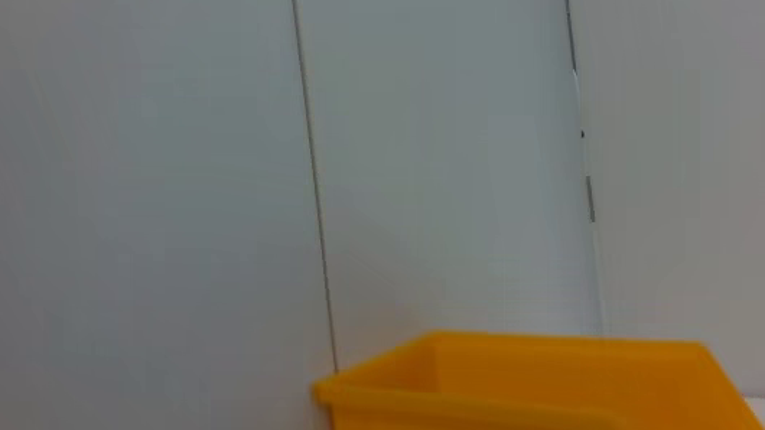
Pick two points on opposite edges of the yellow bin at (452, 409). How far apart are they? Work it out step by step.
Actual size: about 22.9 cm
Opposite edges: (331, 408), (746, 408)
Size in pixels = 746 - 331 = 415 px
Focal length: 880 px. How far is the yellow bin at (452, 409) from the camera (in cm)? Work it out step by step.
Distance from the camera = focal length * actual size / size in pixels = 880 * 22.9 / 415 = 48.6 cm
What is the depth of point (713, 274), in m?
0.79
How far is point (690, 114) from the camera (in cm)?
78.5
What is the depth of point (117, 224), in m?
0.43
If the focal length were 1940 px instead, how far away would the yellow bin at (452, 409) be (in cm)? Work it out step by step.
Distance from the camera = focal length * actual size / size in pixels = 1940 * 22.9 / 415 = 107.1 cm
